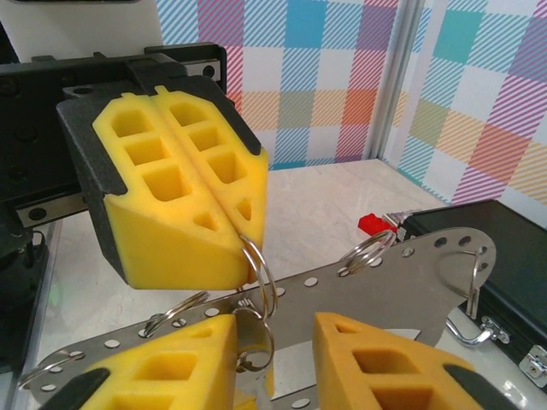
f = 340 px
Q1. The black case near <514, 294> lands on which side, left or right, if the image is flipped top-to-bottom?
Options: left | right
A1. right

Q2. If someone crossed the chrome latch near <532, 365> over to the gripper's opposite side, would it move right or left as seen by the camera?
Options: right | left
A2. left

